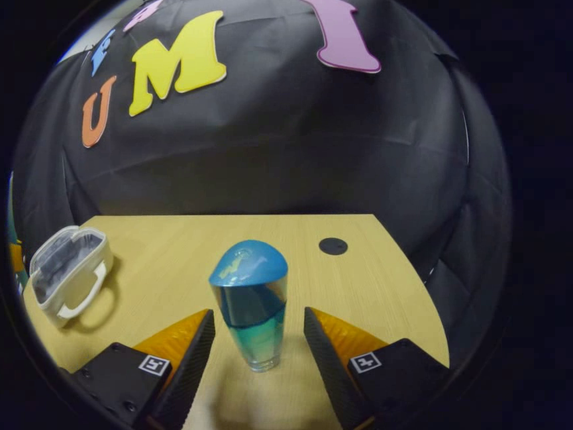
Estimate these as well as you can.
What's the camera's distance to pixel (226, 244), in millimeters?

About 412 millimeters.

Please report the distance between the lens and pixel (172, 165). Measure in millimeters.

Roughly 549 millimeters from the viewpoint.

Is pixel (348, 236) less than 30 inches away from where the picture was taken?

yes

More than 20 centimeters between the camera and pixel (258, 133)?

yes

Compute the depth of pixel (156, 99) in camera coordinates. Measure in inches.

Estimated at 18.2 inches.

